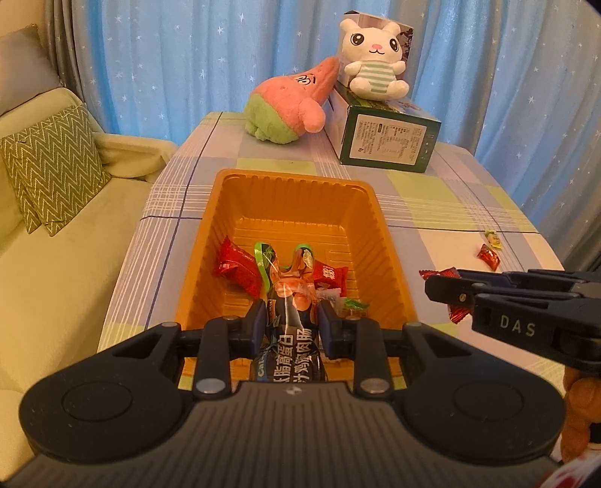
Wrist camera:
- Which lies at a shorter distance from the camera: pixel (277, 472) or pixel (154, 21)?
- pixel (277, 472)
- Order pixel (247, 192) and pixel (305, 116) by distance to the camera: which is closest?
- pixel (247, 192)
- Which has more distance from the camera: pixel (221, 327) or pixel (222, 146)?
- pixel (222, 146)
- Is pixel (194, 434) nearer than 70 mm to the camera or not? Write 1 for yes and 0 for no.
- 1
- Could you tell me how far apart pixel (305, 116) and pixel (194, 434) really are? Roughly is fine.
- approximately 540 mm
